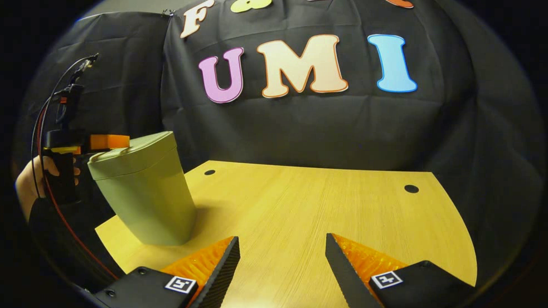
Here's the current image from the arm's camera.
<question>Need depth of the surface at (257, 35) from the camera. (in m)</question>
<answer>0.656 metres.</answer>
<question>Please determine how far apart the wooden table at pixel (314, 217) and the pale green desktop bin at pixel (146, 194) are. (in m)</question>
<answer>0.372 metres.</answer>
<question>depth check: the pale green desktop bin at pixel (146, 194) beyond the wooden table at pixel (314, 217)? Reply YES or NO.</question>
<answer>NO.</answer>
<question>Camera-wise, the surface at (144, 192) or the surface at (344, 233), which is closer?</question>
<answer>The surface at (144, 192).</answer>
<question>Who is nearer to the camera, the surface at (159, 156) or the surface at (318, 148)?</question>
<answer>The surface at (159, 156).</answer>
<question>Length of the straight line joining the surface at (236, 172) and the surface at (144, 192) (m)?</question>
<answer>0.473 metres.</answer>
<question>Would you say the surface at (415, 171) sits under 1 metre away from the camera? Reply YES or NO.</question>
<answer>YES.</answer>
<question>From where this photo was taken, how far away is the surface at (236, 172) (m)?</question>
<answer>0.740 metres.</answer>
